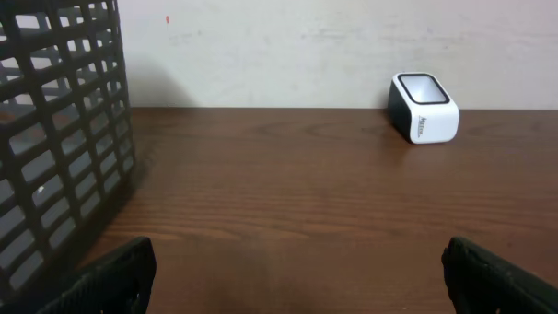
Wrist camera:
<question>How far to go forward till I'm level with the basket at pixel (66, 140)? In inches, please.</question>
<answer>About 6.0in.</answer>
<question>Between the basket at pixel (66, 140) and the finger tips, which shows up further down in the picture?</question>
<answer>The finger tips.</answer>
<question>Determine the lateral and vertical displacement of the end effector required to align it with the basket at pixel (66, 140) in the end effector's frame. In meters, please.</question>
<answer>Left 0.191m and down 0.030m.</answer>
